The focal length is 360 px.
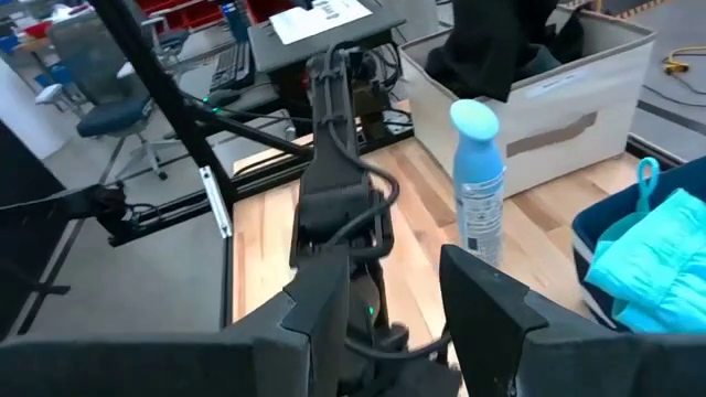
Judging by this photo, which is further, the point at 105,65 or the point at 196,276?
the point at 105,65

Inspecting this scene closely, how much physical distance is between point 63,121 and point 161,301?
3090 mm

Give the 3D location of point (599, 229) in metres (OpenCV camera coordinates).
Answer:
(0.273, 0.033, 0.396)

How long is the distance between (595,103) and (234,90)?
0.979 meters

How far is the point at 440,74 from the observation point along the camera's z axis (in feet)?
1.809

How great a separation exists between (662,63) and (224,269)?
305.7 centimetres

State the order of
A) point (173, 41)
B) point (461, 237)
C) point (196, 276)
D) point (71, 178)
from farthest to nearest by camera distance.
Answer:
1. point (173, 41)
2. point (71, 178)
3. point (196, 276)
4. point (461, 237)

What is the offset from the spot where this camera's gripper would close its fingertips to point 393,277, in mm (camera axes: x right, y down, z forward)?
(45, 101, 444)

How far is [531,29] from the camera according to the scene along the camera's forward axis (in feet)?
1.598

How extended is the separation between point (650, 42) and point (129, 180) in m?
3.532

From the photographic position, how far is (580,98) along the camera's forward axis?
51.1cm

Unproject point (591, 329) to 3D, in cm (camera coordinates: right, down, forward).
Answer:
(3.9, 2.1, 5.8)

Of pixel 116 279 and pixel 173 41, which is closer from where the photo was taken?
pixel 116 279

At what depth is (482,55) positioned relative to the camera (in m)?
0.458

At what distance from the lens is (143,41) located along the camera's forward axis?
1.901 feet

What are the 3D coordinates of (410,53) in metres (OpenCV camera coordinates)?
(0.104, -0.286, 0.685)

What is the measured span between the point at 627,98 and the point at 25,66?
4.977 m

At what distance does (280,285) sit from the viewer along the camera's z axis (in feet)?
1.959

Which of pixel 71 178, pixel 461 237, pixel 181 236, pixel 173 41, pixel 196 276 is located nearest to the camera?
pixel 461 237

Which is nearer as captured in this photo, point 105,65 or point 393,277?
point 393,277

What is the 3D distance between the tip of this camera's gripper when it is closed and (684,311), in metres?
0.282

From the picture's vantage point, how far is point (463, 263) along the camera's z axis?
8.7 cm

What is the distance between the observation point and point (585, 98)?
0.513 metres

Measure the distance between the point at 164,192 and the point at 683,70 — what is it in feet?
12.178

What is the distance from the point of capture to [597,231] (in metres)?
0.395

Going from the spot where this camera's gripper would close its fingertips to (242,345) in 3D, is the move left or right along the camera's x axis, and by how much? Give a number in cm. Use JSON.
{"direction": "left", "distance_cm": 2.2}

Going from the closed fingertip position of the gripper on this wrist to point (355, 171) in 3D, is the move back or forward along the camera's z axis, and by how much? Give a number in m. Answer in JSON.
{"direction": "forward", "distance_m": 0.213}
